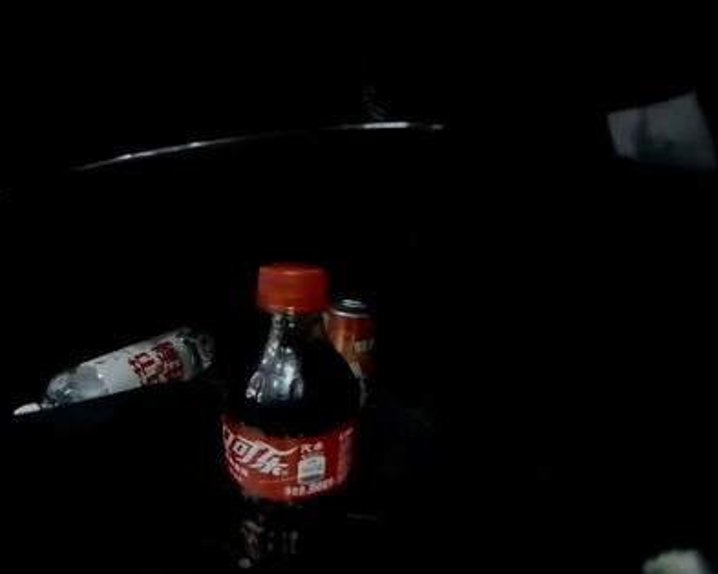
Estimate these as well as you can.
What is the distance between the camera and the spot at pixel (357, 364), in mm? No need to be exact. 248
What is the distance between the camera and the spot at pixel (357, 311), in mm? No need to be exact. 246
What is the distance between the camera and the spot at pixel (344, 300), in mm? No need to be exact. 252
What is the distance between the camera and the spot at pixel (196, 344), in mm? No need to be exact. 280
